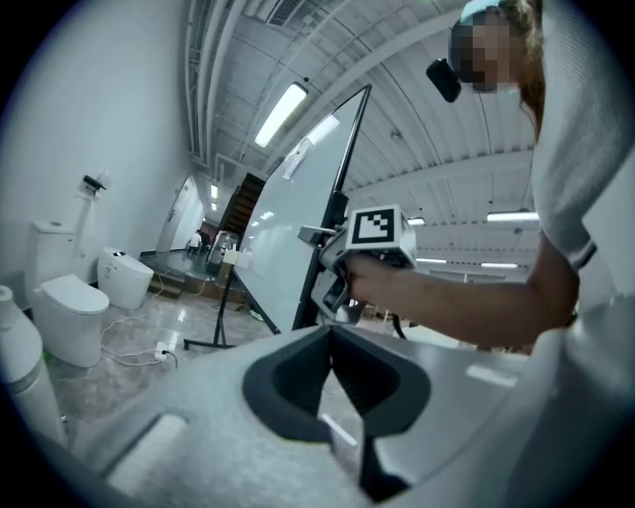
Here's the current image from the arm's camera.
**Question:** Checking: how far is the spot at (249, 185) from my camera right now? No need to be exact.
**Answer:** 326cm.

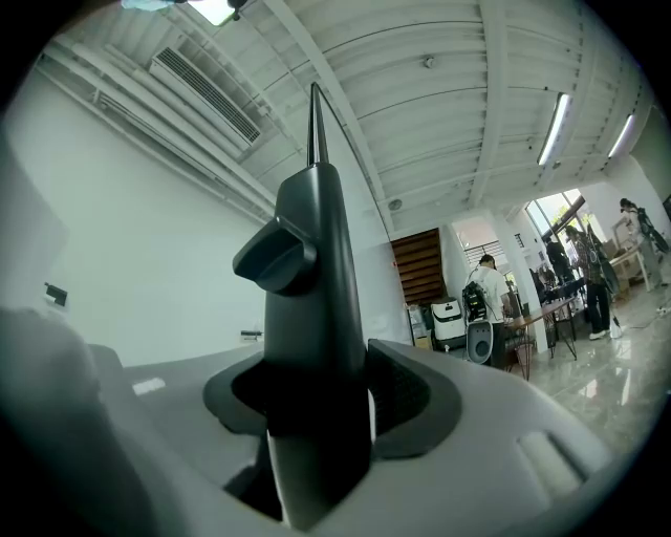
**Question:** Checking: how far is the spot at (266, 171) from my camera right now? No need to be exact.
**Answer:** 162cm.

